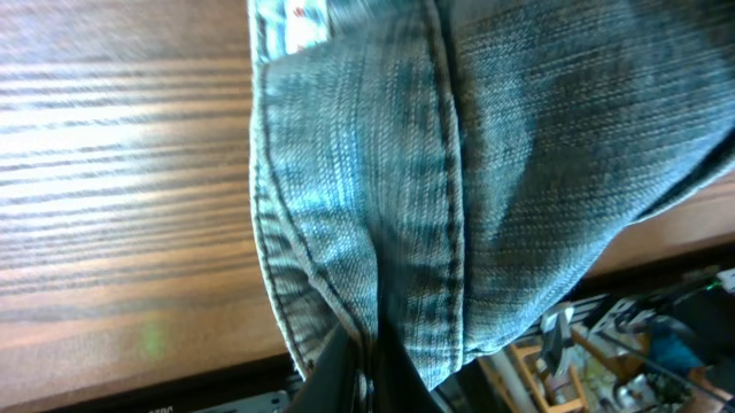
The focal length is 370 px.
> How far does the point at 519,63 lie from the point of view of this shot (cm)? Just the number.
13.2
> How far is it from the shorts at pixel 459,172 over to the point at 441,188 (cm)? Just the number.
0.9
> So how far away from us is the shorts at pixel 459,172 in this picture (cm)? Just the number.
13.3
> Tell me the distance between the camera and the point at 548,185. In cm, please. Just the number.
14.3
